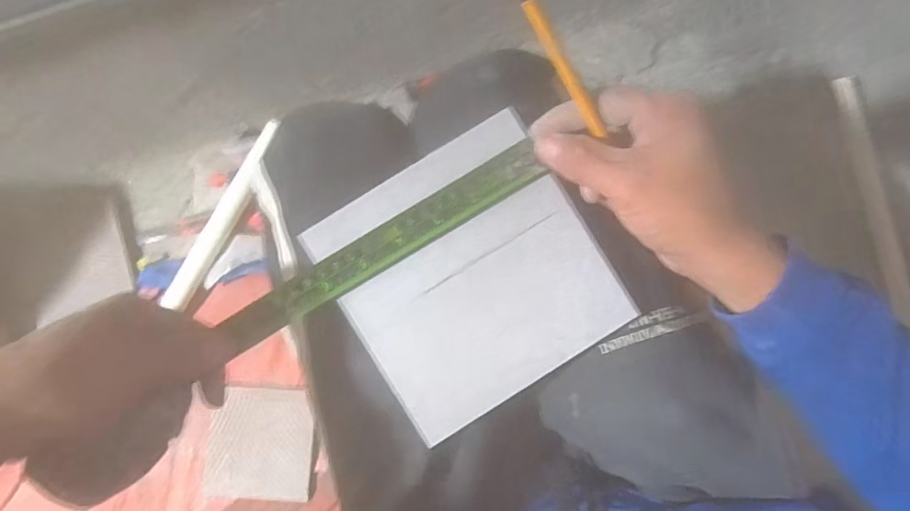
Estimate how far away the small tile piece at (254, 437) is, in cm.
75.9
